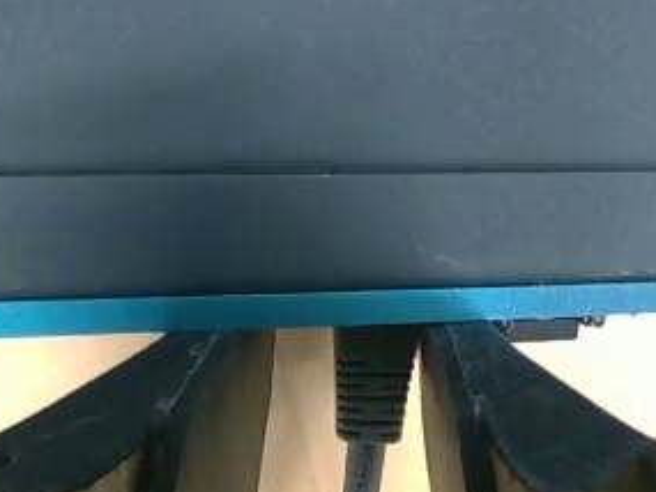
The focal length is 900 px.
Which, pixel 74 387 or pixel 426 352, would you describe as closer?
pixel 426 352

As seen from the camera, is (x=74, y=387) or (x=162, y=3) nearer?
(x=162, y=3)

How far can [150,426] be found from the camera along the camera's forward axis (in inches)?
3.38

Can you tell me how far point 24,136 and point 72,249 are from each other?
0.61 inches

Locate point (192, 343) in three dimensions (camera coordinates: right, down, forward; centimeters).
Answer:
(-1.6, 1.2, 11.0)

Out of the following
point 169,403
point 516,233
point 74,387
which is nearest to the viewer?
point 169,403

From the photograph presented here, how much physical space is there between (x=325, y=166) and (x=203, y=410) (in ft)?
0.104

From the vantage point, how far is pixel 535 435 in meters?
0.080

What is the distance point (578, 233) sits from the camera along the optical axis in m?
0.115

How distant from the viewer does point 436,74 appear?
10.5 centimetres

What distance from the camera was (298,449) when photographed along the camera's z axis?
0.551 feet

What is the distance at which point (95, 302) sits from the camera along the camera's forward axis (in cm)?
11.0

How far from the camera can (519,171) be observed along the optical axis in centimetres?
11.1

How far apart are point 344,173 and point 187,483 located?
40 mm

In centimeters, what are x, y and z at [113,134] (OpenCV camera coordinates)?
(-2.4, -1.3, 10.3)

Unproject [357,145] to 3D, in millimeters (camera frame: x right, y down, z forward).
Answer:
(4, -12, 107)

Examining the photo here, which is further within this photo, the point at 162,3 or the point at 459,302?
the point at 459,302

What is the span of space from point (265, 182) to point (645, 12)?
0.050m

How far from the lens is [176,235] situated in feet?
0.357

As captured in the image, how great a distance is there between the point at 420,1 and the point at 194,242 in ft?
0.128

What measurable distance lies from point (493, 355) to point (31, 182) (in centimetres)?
5.6

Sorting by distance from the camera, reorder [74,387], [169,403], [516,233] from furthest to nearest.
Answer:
[74,387], [516,233], [169,403]

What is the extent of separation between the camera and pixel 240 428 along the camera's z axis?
12.3 cm
